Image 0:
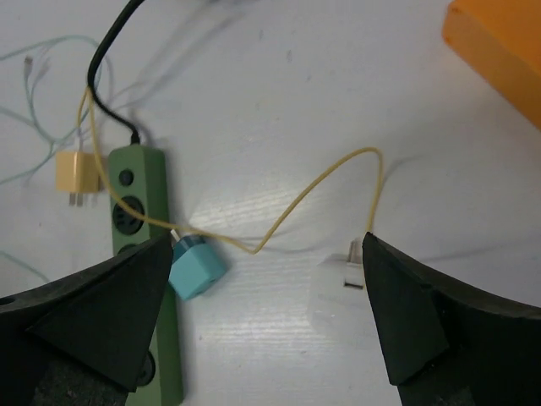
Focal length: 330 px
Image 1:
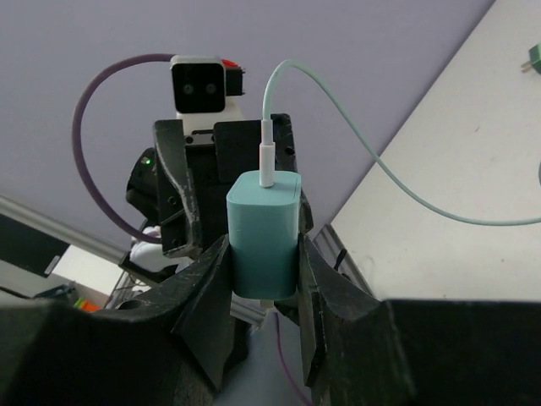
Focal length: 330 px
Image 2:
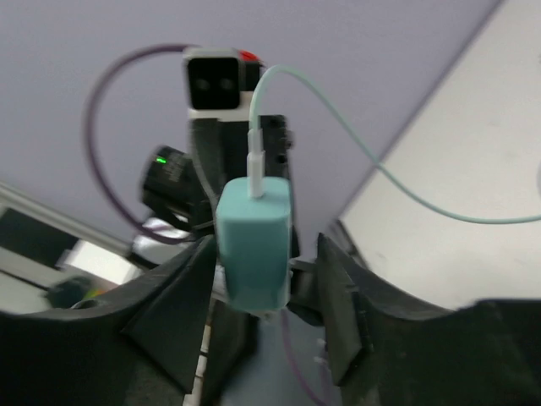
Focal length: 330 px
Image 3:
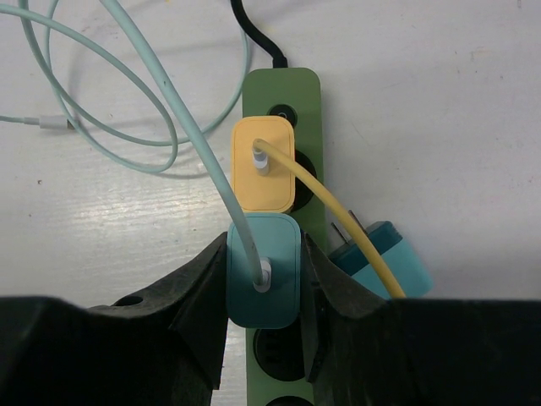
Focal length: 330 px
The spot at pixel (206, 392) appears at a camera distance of 10.0 cm.
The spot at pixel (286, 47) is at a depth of 22.3 cm.
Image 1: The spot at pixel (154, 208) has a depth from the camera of 33.7 cm.
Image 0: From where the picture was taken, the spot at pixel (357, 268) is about 25.0 cm away.
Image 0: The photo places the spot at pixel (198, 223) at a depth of 31.3 cm.
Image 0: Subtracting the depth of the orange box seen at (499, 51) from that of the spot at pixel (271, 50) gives 9.7 cm.
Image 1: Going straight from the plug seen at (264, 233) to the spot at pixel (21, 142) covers 76.6 cm.
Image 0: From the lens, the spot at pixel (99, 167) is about 34.9 cm away.
